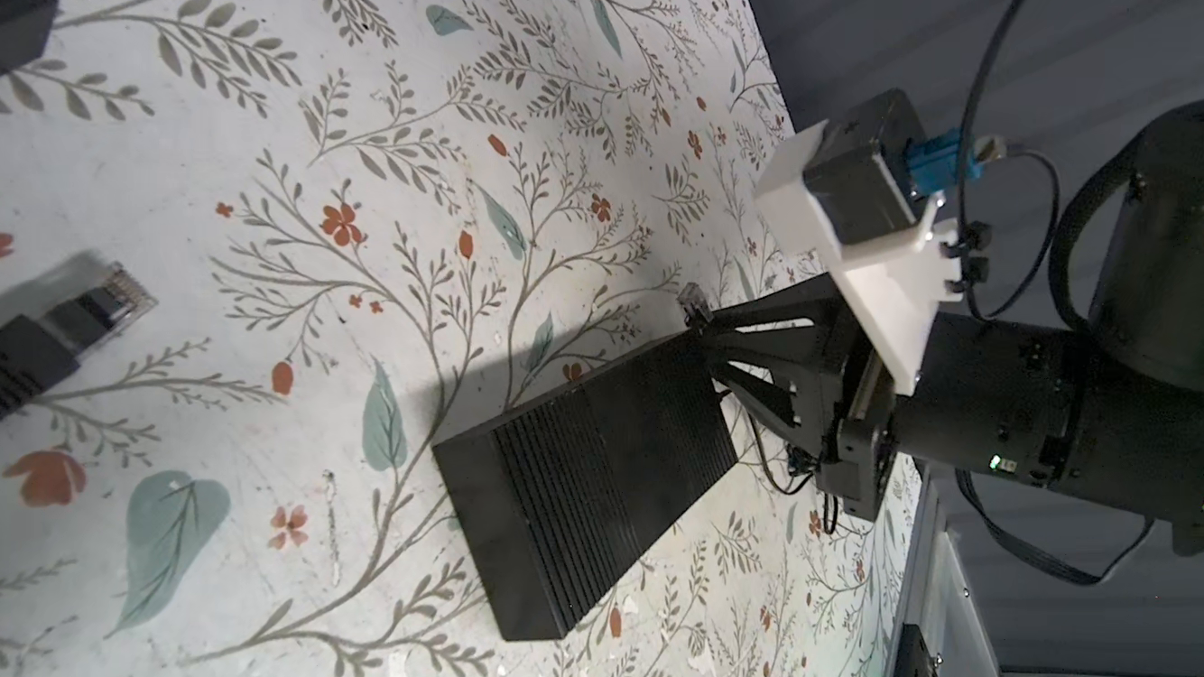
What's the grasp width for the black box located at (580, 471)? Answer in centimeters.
I'd say 6.6 cm.

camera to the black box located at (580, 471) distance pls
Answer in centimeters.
That's 21.2 cm.

